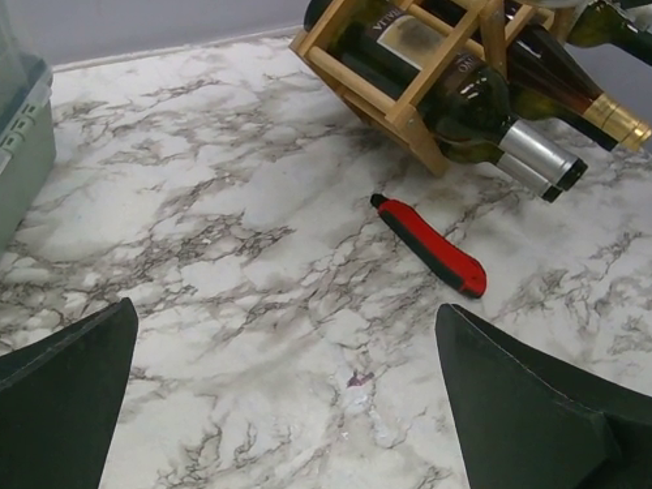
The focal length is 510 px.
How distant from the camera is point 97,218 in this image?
494 mm

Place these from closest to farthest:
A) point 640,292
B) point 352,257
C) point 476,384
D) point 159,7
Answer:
1. point 476,384
2. point 352,257
3. point 640,292
4. point 159,7

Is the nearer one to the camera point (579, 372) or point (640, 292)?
point (579, 372)

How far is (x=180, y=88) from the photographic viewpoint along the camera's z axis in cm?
63.5

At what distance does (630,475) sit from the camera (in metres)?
0.062

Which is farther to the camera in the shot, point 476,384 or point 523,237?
point 523,237

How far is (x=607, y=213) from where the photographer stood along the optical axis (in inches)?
25.63

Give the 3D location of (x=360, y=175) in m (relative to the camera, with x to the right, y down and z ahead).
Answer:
(0.040, -0.081, 0.603)

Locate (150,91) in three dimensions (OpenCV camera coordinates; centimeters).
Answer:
(-21.6, -18.7, 62.1)

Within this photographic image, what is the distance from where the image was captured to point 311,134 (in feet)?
2.064

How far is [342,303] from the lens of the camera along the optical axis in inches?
19.41

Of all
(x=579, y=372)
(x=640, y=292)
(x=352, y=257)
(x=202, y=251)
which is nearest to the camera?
(x=579, y=372)

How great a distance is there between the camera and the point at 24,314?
42.1 centimetres

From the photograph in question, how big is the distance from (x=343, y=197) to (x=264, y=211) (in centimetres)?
9.4

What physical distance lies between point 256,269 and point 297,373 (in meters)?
0.113

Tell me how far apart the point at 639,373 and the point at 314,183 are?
38.6cm

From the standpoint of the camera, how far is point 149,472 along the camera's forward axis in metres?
0.370

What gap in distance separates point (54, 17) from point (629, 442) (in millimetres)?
693

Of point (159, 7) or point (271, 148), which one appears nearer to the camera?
point (271, 148)

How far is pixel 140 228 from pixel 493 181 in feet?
1.385

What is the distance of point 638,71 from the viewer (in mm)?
774

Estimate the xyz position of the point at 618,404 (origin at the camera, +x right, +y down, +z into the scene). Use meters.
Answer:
(0.044, 0.024, 0.078)

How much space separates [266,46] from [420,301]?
439 millimetres
